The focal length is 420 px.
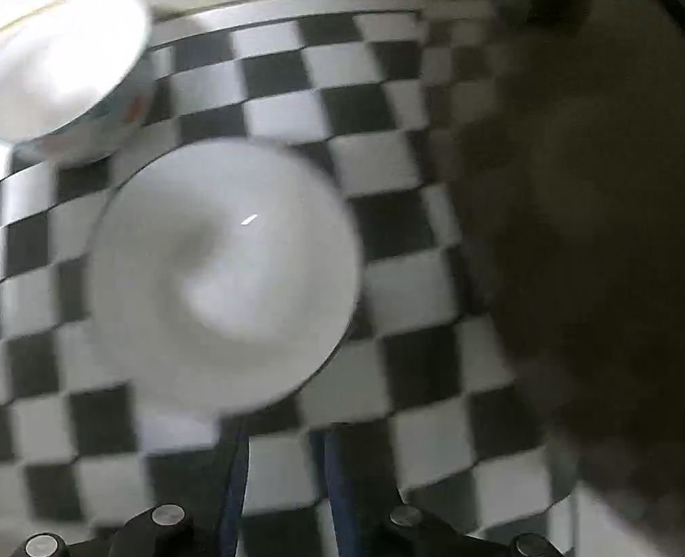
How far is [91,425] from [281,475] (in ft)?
0.340

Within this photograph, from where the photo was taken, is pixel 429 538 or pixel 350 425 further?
pixel 350 425

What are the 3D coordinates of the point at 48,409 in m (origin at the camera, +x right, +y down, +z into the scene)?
(-0.159, 0.068, 0.180)

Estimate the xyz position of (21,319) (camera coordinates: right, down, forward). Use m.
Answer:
(-0.182, 0.019, 0.189)

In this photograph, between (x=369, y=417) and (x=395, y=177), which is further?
(x=395, y=177)

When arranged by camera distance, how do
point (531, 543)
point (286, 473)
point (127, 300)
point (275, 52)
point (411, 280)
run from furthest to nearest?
1. point (275, 52)
2. point (411, 280)
3. point (286, 473)
4. point (127, 300)
5. point (531, 543)

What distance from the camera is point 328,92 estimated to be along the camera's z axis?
0.237 m

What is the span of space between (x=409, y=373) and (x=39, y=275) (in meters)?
0.212

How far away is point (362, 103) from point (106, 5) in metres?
0.161

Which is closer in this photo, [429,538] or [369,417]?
[429,538]

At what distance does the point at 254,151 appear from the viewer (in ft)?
0.538

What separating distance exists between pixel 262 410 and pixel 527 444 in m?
0.143

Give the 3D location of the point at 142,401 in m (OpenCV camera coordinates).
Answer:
(-0.100, 0.060, 0.187)

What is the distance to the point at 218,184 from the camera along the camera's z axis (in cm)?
17.4

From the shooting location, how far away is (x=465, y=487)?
7.59 inches

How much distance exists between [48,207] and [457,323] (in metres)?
0.243

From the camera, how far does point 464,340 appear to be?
210 mm

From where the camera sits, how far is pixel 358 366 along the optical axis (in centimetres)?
20.2

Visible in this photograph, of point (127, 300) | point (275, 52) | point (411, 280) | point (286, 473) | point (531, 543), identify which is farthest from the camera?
point (275, 52)

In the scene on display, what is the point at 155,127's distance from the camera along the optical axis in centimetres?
22.2

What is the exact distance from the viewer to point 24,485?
16.7 centimetres

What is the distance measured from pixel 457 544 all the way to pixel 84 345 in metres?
0.203

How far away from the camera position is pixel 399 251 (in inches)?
8.55
